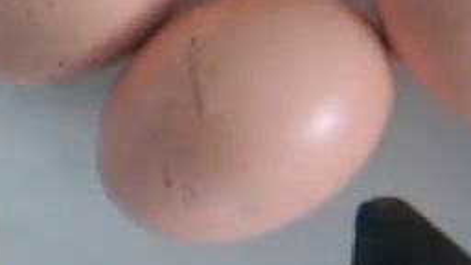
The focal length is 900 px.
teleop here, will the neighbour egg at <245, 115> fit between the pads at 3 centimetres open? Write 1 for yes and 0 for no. 0
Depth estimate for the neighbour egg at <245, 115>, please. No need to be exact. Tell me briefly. The neighbour egg at <245, 115> sits about 15 centimetres away.
